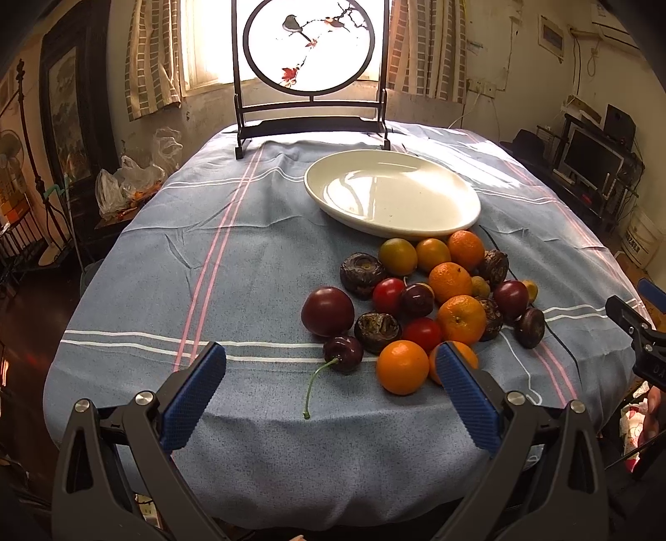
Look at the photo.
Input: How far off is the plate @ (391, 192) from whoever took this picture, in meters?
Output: 0.374 meters or so.
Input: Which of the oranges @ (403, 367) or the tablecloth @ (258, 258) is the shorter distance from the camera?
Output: The oranges is in front.
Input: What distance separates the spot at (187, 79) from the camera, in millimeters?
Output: The spot at (187, 79) sits about 901 millimeters away.
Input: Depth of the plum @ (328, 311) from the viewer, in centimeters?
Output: 18.4 centimeters, roughly.
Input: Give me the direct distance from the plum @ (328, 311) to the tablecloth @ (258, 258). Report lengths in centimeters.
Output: Approximately 12.5 centimeters.
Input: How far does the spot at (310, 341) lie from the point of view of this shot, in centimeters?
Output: The spot at (310, 341) sits about 20.5 centimeters away.
